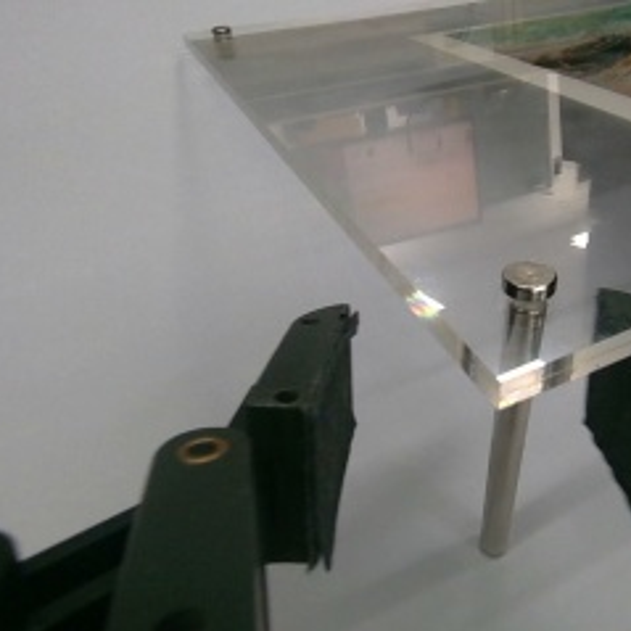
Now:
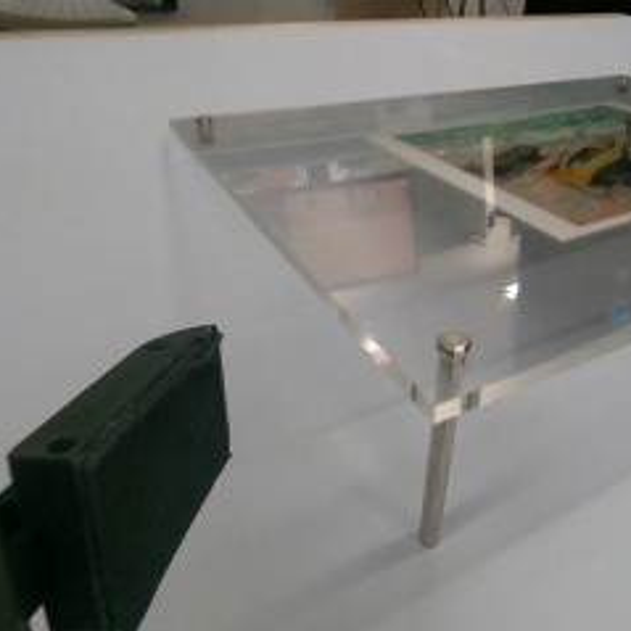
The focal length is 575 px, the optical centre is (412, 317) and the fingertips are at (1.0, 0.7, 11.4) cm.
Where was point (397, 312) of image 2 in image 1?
[453, 266]
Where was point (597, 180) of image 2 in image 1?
out of view
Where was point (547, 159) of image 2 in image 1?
out of view
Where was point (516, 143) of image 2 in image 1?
[601, 34]
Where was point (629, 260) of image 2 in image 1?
out of view
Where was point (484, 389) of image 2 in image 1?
[577, 355]
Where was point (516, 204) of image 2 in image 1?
[606, 98]
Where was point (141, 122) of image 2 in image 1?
[152, 38]
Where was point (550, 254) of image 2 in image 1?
out of view
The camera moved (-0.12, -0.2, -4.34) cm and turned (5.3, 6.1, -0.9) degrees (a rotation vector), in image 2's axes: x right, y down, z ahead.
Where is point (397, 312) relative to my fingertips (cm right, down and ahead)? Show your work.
In image 1: (453, 266)
Lens distortion: small
With the camera's turn undone = (453, 266) rotated by (-5.3, -6.1, 0.9) degrees = (392, 320)
Disparity in y = 320 - 312 = 8 px, too small to triangulate
Depth ≈ 14.8 cm
Right of the camera = (x - centre x) × depth / focal length = (397 - 412) × 14.8 / 575 = -0.4 cm
Down from the camera = (y - centre y) × depth / focal length = (312 - 317) × 14.8 / 575 = -0.1 cm
Offset = (right, down, depth) - fingertips = (-0.4, -0.1, 14.8) - (1.0, 0.7, 11.4) = (-1.4, -0.8, 3.4) cm
Would closing now pinch that exact spot? no
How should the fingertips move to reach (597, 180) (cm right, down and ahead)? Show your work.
In image 1: out of view, so can't triangulate
Depth ≈ 23.4 cm
Right of the camera = (x - centre x) × depth / focal length = (597 - 412) × 23.4 / 575 = 7.5 cm
Down from the camera = (y - centre y) × depth / focal length = (180 - 317) × 23.4 / 575 = -5.6 cm
Offset = (right, down, depth) - fingertips = (7.5, -5.6, 23.4) - (1.0, 0.7, 11.4) = (6.5, -6.3, 12.0) cm
Would closing now pinch that exact spot? no
